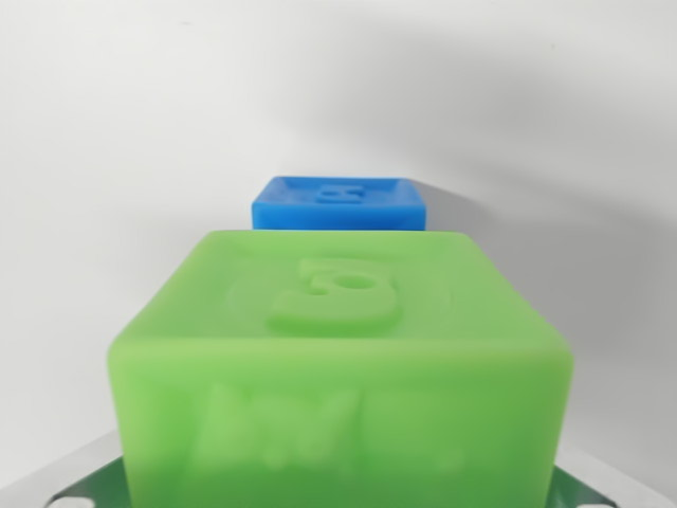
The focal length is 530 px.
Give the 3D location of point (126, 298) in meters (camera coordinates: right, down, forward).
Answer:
(-0.091, 0.018, 0.223)

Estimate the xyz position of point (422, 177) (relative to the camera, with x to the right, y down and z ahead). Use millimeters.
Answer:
(29, -30, 207)

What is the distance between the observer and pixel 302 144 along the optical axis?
0.20 metres

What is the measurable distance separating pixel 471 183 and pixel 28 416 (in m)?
0.22

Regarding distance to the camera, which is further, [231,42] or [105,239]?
[105,239]

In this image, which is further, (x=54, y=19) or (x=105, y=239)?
(x=105, y=239)

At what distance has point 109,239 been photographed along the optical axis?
216mm

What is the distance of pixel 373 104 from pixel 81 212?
0.12 meters

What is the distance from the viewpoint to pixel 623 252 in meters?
0.21

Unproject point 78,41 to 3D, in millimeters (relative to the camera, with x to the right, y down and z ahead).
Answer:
(-97, -77, 195)

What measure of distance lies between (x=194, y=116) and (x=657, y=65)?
170 mm

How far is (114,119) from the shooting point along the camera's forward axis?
0.20 metres

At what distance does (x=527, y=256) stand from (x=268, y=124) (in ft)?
0.38

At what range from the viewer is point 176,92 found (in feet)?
0.65

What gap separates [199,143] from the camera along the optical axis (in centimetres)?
20.5

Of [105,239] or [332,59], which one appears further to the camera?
[105,239]

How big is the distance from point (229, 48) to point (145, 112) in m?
0.04

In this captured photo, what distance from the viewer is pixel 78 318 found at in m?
0.23

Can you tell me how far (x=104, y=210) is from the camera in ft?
0.70

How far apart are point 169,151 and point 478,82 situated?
0.12 meters

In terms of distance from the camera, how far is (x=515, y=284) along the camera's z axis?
0.22m
